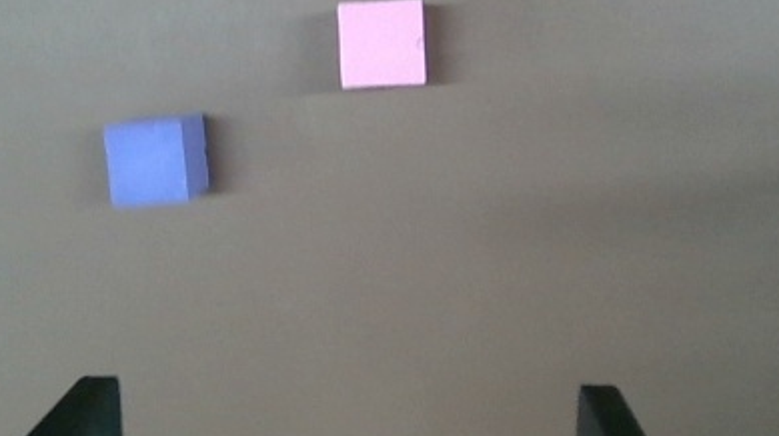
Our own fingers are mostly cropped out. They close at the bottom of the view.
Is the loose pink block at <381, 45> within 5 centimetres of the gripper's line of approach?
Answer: no
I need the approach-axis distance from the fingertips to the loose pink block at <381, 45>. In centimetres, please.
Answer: 39.2
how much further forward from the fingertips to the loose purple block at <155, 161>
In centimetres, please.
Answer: 40.3
